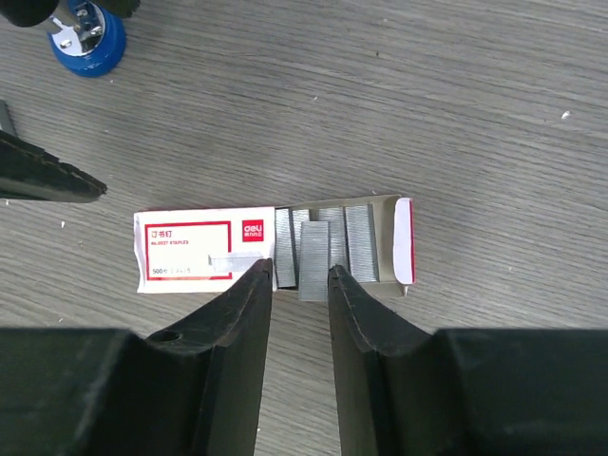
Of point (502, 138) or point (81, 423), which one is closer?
point (81, 423)

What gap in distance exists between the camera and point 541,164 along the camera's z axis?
6.54 inches

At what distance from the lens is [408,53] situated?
174 millimetres

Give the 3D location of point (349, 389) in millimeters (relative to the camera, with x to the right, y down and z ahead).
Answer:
(10, 36, 82)

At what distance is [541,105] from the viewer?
0.167 meters

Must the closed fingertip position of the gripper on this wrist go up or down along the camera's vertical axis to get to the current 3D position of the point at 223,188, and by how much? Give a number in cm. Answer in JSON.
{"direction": "up", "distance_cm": 3.7}

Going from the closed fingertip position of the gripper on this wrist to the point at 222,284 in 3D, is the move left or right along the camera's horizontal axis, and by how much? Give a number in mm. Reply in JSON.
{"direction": "left", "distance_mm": 35}

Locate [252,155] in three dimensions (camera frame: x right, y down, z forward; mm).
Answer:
(-26, -35, 181)

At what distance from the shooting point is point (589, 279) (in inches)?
6.41

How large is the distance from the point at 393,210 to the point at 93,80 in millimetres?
167

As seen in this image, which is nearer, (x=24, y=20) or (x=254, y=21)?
(x=24, y=20)

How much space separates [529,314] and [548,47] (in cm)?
12.1

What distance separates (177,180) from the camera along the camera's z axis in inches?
7.30

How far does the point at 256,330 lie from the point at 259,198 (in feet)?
0.283

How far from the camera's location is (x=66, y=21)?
166 millimetres

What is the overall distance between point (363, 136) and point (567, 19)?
104 millimetres

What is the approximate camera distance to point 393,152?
0.569ft

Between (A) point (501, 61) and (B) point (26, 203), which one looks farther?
(B) point (26, 203)

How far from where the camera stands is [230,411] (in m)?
0.071

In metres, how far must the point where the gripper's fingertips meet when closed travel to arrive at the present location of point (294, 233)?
0.026

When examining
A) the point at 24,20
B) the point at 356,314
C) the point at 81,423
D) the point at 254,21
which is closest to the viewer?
the point at 81,423

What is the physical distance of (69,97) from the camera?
0.193m

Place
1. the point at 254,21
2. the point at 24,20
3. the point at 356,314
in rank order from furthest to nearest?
the point at 254,21
the point at 24,20
the point at 356,314

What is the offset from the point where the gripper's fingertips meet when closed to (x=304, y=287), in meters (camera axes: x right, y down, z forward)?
(0.002, 0.009, 0.020)

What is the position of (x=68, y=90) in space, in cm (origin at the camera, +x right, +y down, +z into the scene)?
(-12.4, -7.2, 19.3)

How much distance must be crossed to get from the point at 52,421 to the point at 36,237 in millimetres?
205

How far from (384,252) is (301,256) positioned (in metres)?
0.039
